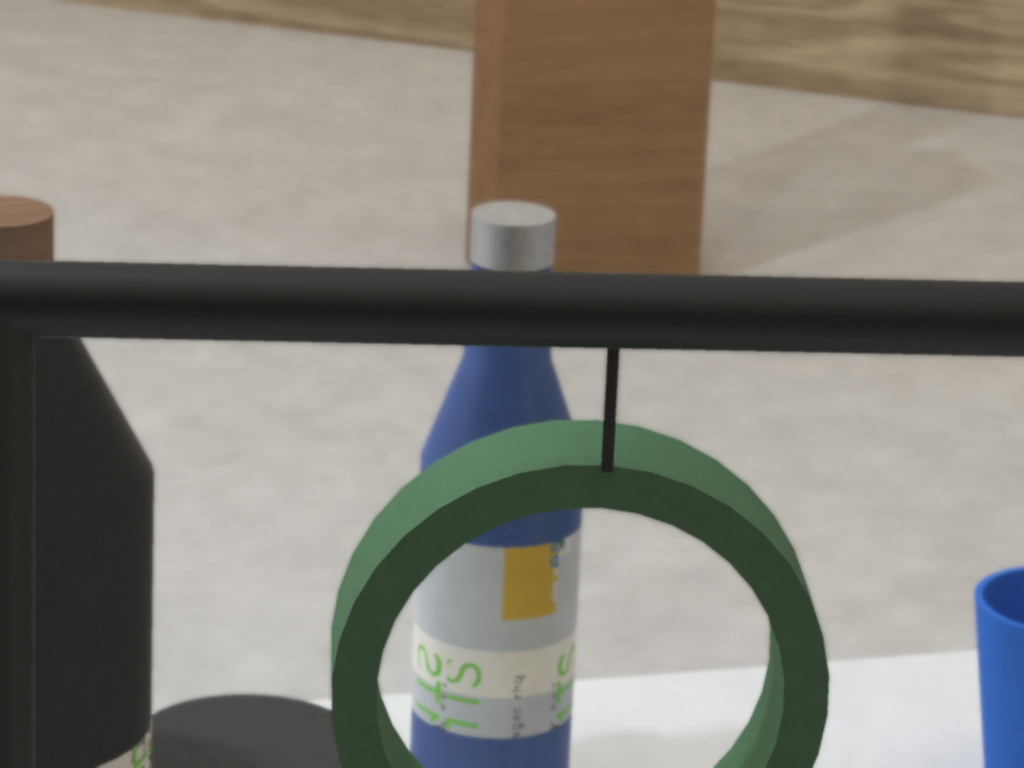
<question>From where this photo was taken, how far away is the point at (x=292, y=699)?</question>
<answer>Roughly 1.23m</answer>
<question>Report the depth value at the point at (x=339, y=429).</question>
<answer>Roughly 3.63m</answer>
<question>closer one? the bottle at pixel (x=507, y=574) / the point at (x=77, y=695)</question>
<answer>The point at (x=77, y=695)</answer>
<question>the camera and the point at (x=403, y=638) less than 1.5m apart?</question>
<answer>No</answer>
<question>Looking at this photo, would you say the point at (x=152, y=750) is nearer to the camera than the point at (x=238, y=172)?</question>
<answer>Yes</answer>
